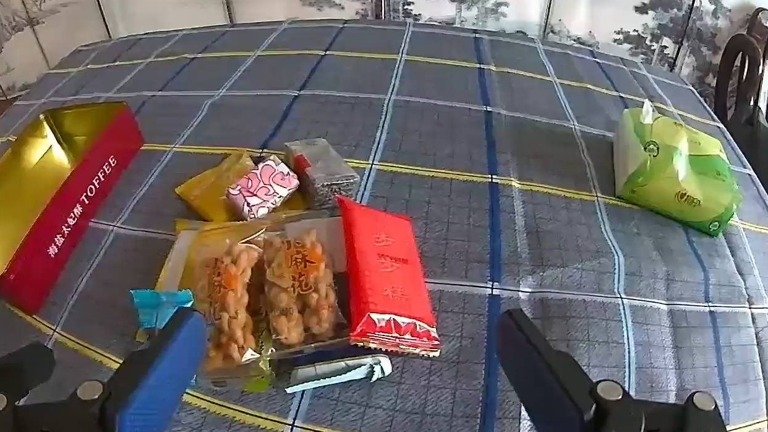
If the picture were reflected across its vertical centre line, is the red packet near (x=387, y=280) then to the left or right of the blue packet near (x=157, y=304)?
left

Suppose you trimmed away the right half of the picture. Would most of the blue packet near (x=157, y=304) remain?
yes

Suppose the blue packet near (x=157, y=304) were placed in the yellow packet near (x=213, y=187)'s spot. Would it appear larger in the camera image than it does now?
no

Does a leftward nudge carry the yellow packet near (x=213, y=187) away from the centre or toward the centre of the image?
away from the centre

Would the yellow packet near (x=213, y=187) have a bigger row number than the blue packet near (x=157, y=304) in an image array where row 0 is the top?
no

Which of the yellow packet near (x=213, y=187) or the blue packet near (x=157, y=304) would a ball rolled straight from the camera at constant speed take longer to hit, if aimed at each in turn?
the yellow packet

